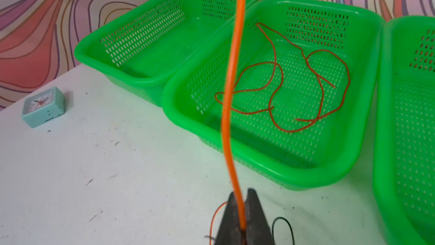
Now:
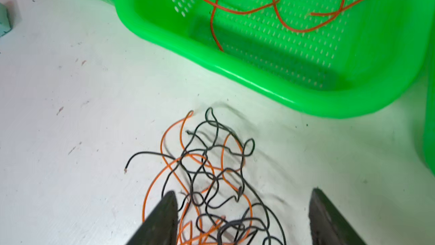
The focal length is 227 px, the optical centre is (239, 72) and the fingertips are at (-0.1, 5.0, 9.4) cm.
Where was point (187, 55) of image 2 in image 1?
[208, 137]
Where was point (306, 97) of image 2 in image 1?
[288, 171]
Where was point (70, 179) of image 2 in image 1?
out of view
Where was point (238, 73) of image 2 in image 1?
[241, 151]
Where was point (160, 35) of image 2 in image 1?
[189, 123]
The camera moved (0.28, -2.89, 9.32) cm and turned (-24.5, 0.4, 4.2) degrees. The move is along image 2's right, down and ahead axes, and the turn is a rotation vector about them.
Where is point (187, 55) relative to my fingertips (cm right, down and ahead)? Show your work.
Match in image 1: (208, 137)
Lens distortion: small
With the camera's turn undone = (208, 137) rotated by (24.5, -0.4, -4.2) degrees = (208, 40)
Shift in x = 208 - 187 = 21 px
Pixels from centre = 208 - 239 = -31 px
Depth = (focal length * move right - pixels from centre * move ahead) / shift = (227 * 0.28 - (-31) * 9.32) / 21 = (63.56 - (-288.92)) / 21 = 352.48 / 21 = 16.8 cm
Right of the camera = (x - centre x) * depth / focal length = (187 - 239) * 16.8 / 227 = -3.8 cm
Down from the camera = (y - centre y) * depth / focal length = (55 - 72) * 16.8 / 227 = -1.3 cm
From the fingertips = (right, down, depth) - fingertips = (-3.8, -1.3, 16.8) - (-0.1, 5.0, 9.4) = (-3.7, -6.3, 7.4) cm
Between the fingers? no
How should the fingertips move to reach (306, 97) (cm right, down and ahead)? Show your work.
Match in image 1: (288, 171)
Lens distortion: small, but non-square pixels can throw off triangulation
Depth by eye: about 14.6 cm
Right of the camera = (x - centre x) * depth / focal length = (306 - 239) * 14.6 / 227 = 4.3 cm
Down from the camera = (y - centre y) * depth / focal length = (97 - 72) * 14.6 / 227 = 1.6 cm
From the fingertips = (right, down, depth) - fingertips = (4.3, 1.6, 14.6) - (-0.1, 5.0, 9.4) = (4.4, -3.4, 5.2) cm
Between the fingers? no
